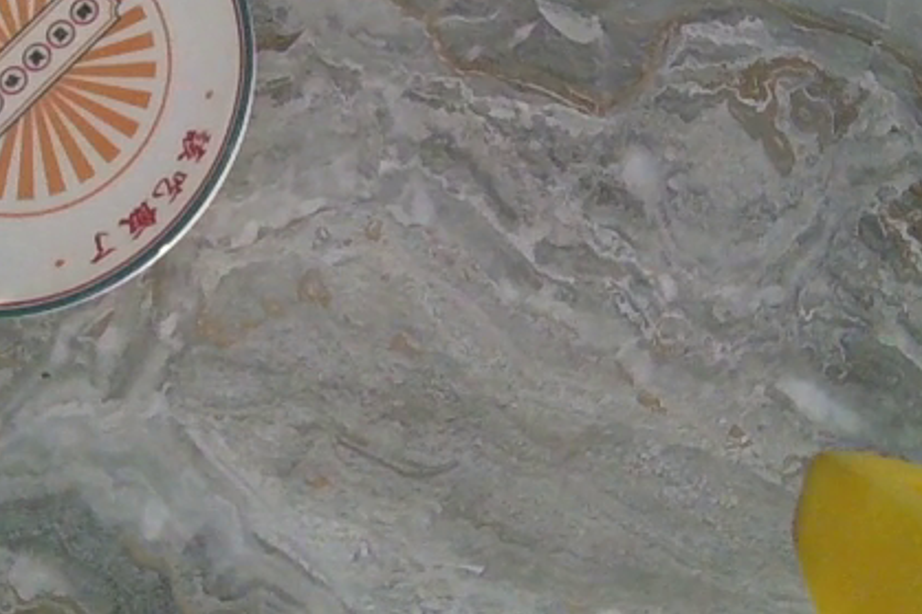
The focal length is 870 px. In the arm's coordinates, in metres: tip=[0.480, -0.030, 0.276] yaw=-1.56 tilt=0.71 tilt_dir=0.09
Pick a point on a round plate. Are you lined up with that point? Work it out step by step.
Round plate: at (20, 89)
Spot straight below the gripper: (410, 434)
Offset right in the image ≈ -0.163 m
Offset up in the image ≈ 0.141 m
Image right, in the arm's axes = (cos(yaw), sin(yaw)) = (cos(-1.56), sin(-1.56)) = (0.011, -1.000)
Image up, in the arm's axes = (-sin(yaw), cos(yaw)) = (1.000, 0.011)
Move = offset right * image right + offset up * image up = -0.163 * (0.011, -1.000) + 0.141 * (1.000, 0.011) = (0.139, 0.165) m
Target = tip + move = (0.480, -0.030) + (0.139, 0.165) = (0.619, 0.135) m
Length of the move = sqrt(0.139^2 + 0.165^2) = 0.216 m
Lined up (within 0.02 m)? 0.216 >= 0.02, so no
